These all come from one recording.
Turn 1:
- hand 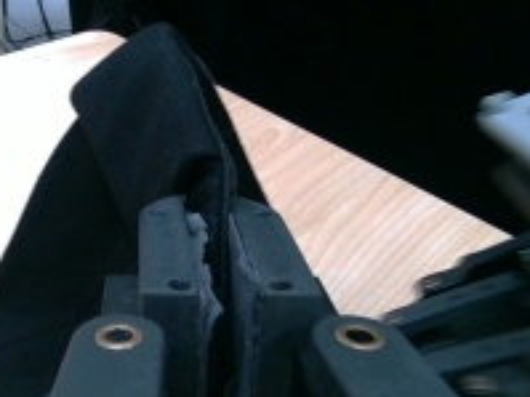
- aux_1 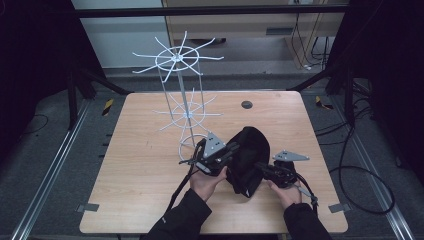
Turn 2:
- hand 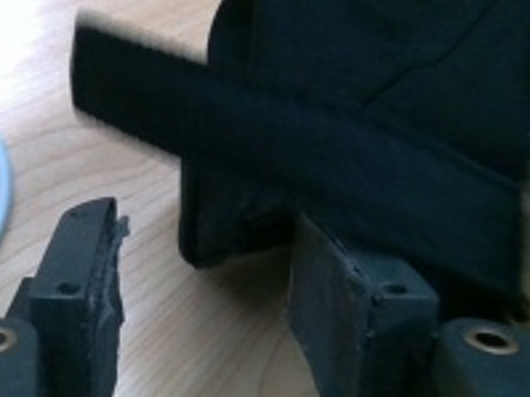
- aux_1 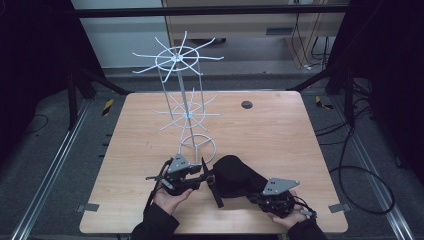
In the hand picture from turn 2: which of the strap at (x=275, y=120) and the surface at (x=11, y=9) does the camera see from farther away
The surface at (x=11, y=9).
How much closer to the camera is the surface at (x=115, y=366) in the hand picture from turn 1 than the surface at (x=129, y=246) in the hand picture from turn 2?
134mm.
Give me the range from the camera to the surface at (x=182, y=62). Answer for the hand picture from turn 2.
Around 91mm.
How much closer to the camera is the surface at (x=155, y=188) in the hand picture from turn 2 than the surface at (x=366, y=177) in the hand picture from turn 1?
238mm.
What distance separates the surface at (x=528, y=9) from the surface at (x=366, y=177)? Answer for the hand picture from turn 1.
Around 515mm.
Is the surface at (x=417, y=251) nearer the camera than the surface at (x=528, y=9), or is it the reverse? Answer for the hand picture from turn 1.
The surface at (x=417, y=251).
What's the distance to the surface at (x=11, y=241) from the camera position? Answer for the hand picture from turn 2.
Around 183mm.
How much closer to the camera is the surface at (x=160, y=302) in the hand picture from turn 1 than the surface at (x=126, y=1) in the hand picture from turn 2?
214mm.
